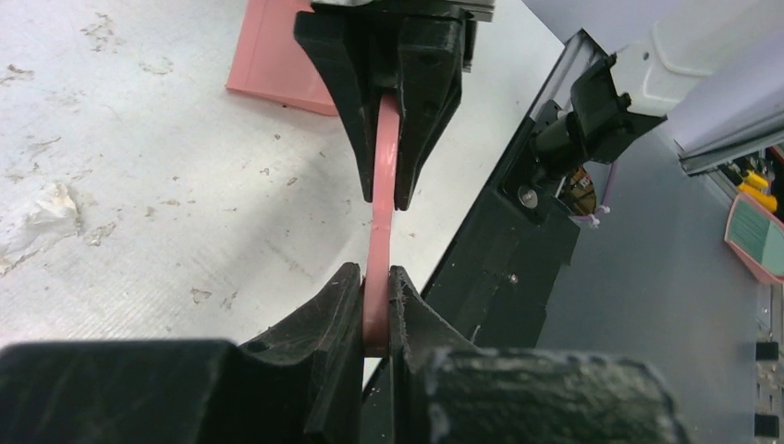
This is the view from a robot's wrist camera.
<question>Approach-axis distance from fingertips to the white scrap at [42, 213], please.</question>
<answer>8.1 centimetres</answer>
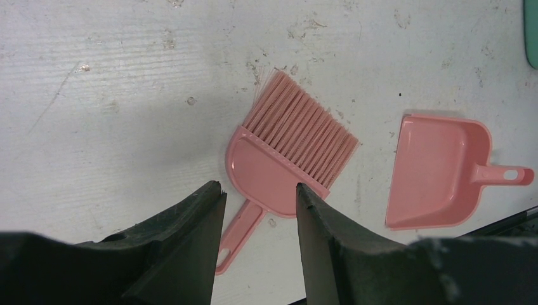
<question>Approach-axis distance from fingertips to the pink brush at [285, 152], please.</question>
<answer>9.3 centimetres</answer>
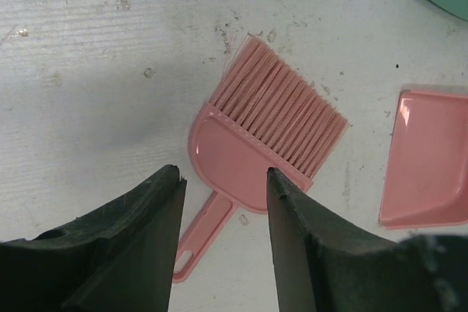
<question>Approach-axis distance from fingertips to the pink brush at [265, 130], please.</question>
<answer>9.8 centimetres</answer>
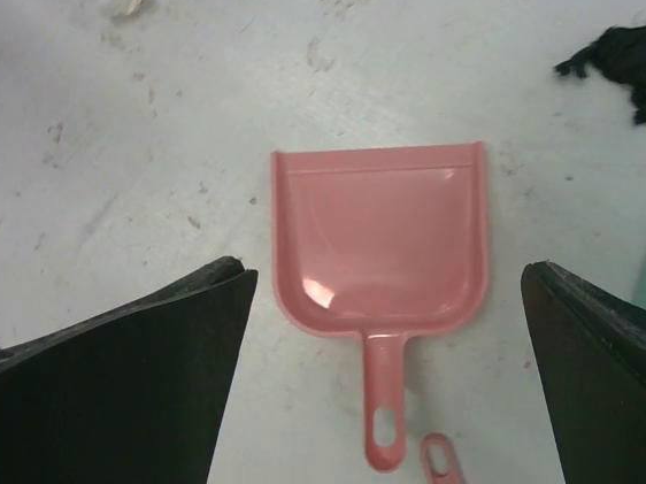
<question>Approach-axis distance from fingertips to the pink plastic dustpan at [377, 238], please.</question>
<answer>12.4 centimetres</answer>
